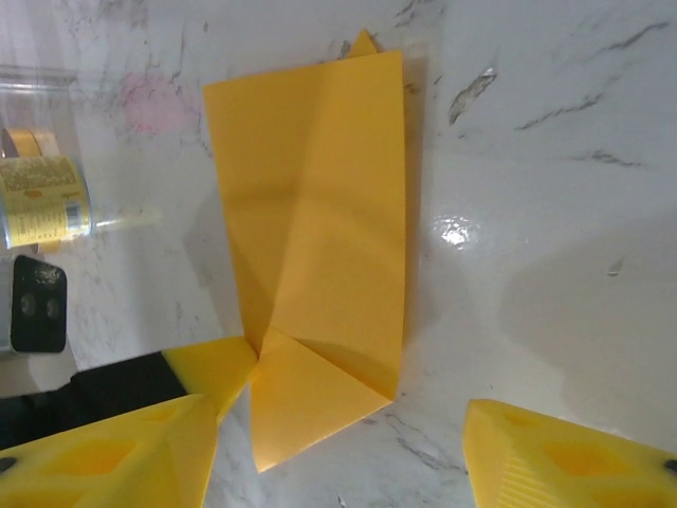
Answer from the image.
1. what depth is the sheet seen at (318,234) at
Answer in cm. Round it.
around 14 centimetres
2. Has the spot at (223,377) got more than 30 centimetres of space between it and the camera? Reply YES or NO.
NO
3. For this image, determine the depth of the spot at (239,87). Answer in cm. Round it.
around 15 centimetres
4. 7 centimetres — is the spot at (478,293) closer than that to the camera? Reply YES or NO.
NO
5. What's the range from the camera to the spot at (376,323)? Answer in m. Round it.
around 0.14 metres
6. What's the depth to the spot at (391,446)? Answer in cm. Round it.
around 15 centimetres
